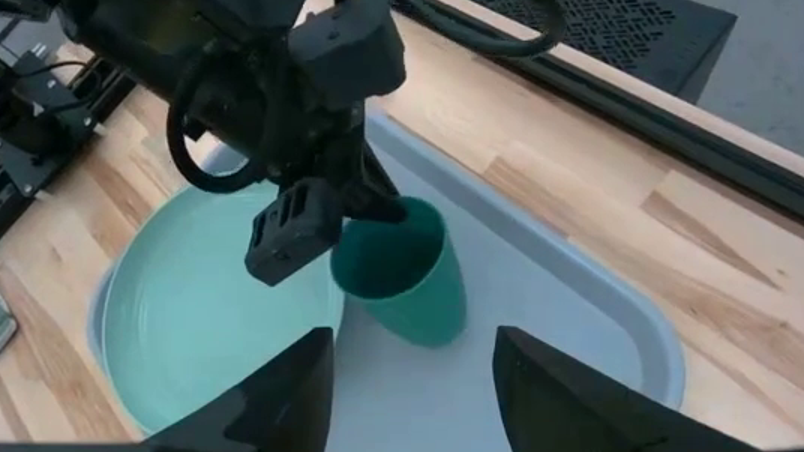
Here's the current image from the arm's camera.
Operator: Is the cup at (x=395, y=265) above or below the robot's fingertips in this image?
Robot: Above
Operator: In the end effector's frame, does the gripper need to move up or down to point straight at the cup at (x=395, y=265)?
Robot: Down
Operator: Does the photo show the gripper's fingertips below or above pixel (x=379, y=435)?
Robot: Above
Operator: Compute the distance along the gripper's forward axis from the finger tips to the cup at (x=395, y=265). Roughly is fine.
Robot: Roughly 25 centimetres
